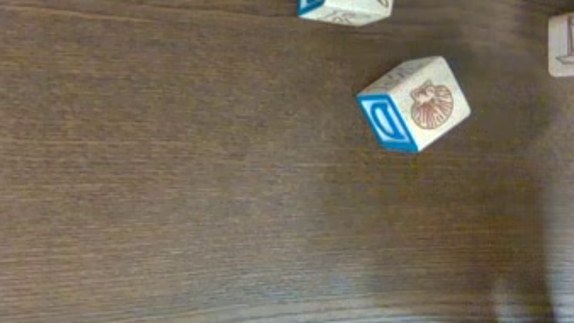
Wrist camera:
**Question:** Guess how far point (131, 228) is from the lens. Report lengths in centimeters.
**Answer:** Point (131, 228) sits about 23.7 cm away.

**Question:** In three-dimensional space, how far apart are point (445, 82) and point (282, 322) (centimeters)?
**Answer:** Best guess: 13.2 cm.

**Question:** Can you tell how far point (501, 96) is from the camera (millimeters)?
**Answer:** Roughly 304 mm.

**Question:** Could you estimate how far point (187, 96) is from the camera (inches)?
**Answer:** Close to 9.5 in.

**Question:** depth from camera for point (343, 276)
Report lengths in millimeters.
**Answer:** 278 mm, roughly.

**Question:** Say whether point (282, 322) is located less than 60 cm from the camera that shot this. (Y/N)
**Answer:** Y

